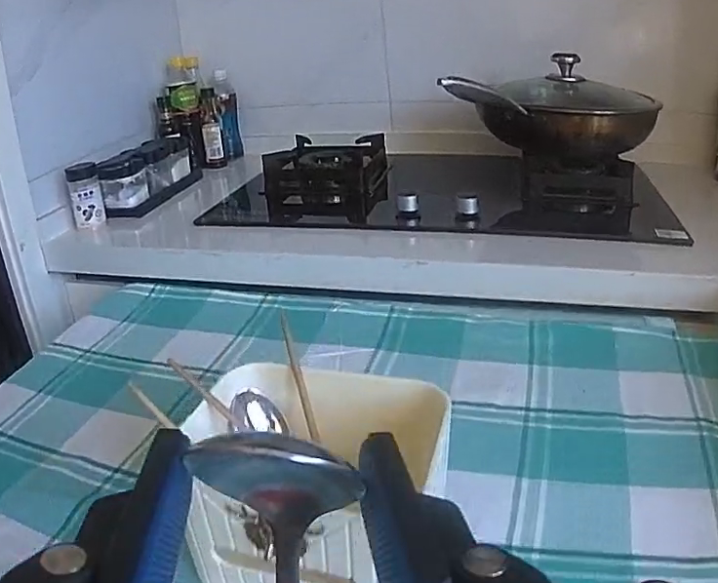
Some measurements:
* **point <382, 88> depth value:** 122.9 centimetres
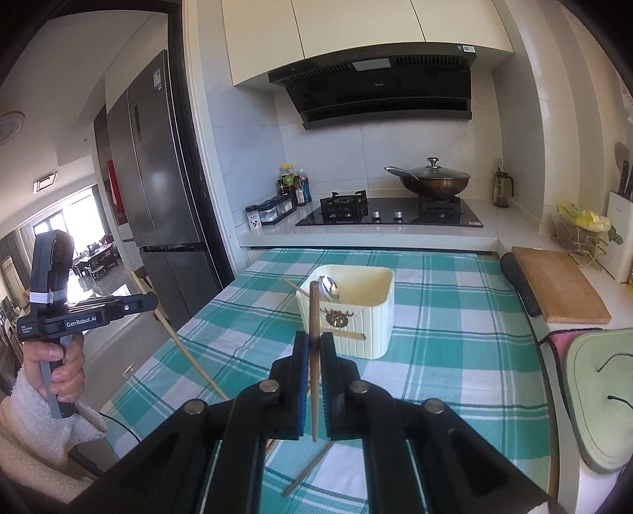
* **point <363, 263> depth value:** 74.6 centimetres
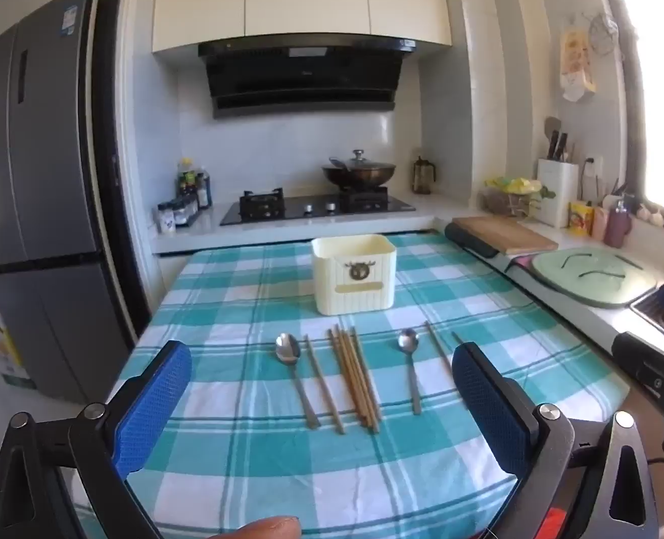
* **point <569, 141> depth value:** 83.1 centimetres
